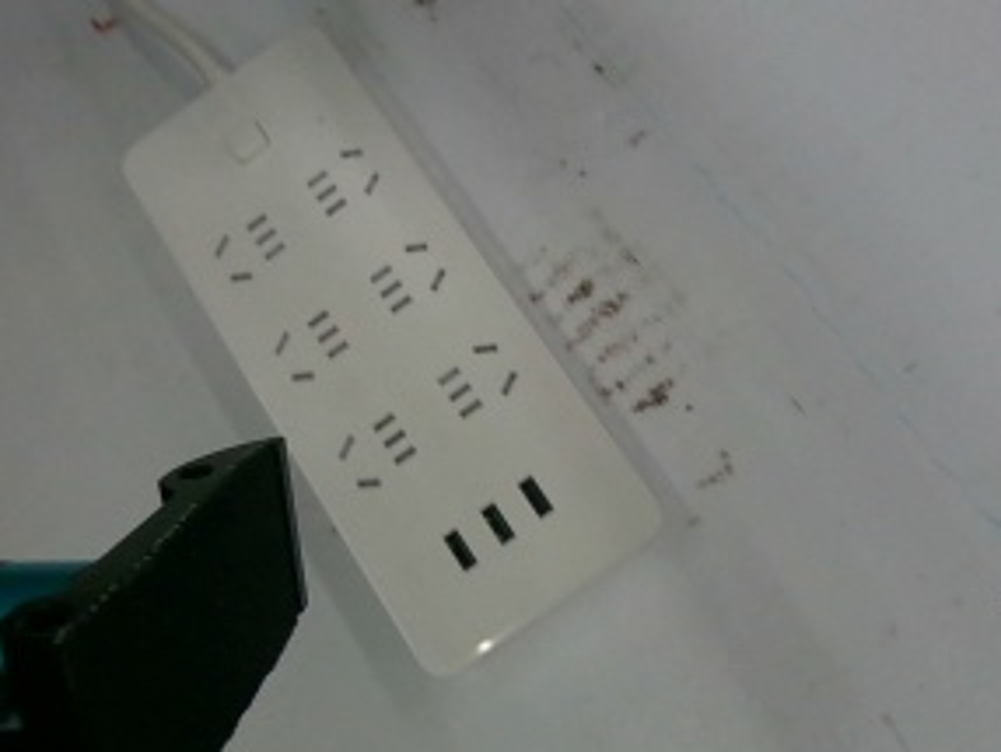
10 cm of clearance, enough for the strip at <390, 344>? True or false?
true

